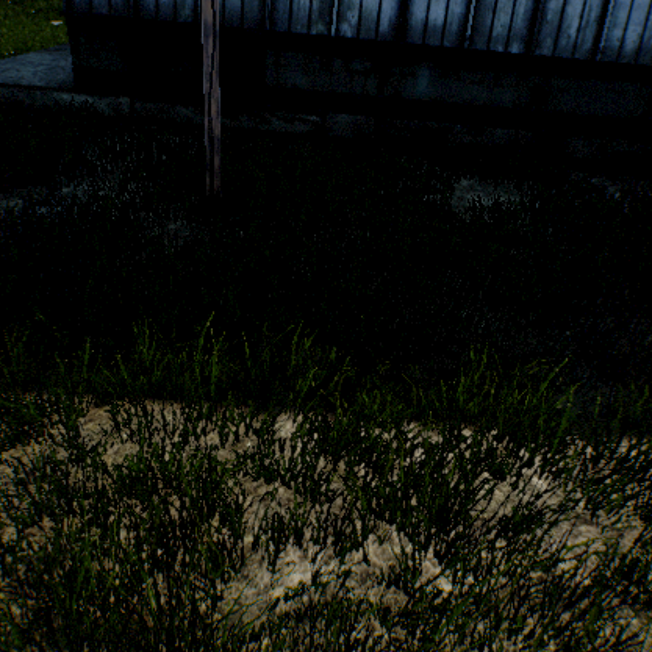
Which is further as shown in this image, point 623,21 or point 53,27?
point 53,27

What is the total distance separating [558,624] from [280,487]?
6.41ft

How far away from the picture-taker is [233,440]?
4100 mm

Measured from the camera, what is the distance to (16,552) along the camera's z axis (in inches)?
124

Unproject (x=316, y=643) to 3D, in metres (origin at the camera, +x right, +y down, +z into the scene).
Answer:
(-0.06, 1.65, 2.78)

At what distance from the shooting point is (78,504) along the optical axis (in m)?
3.55

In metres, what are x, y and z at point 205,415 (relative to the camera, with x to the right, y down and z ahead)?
(-0.95, 0.68, 3.96)

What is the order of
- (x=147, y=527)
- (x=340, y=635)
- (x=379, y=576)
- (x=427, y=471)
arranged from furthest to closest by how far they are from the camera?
(x=427, y=471) > (x=147, y=527) > (x=379, y=576) > (x=340, y=635)

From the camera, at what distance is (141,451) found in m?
3.63

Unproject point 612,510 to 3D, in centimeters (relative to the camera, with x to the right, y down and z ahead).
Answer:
(211, 135, 391)

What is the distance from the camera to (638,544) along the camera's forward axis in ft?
12.5

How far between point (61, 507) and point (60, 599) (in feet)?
1.98

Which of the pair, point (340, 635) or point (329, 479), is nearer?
point (340, 635)

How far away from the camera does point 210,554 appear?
3.22 metres

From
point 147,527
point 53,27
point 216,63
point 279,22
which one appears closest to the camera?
point 147,527

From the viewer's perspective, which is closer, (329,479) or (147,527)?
(147,527)

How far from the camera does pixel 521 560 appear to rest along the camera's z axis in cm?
331

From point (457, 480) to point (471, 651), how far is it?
1.04 m

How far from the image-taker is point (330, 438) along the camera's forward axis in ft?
12.9

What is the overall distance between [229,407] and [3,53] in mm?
16285

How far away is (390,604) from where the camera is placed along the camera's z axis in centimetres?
330

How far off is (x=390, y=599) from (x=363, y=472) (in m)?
0.94

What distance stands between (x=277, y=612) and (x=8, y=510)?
1942 millimetres
